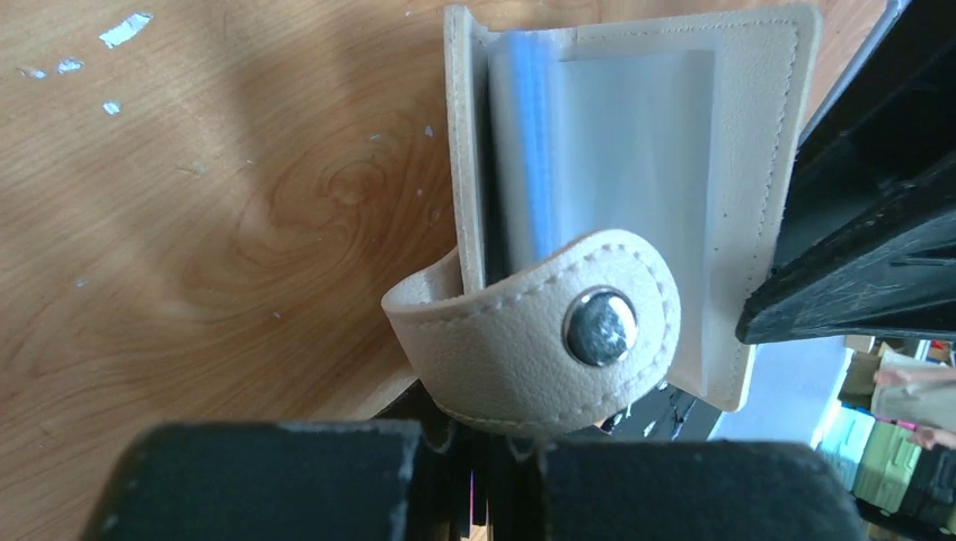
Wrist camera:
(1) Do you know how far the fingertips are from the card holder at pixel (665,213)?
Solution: 6.3 cm
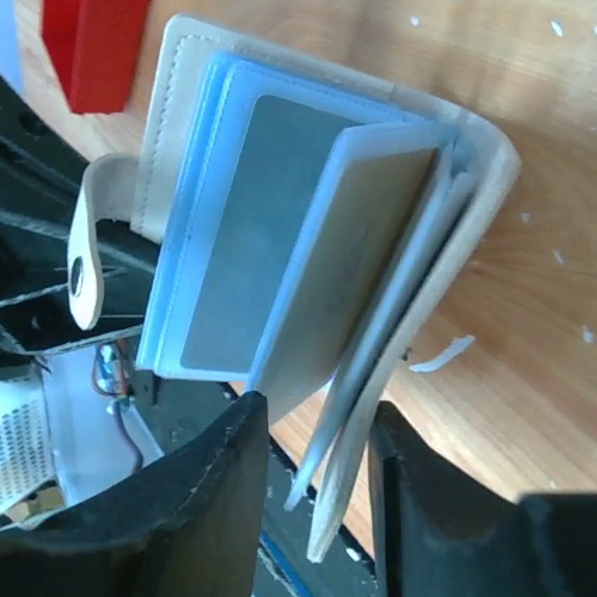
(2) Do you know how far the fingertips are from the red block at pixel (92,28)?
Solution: 26.8 cm
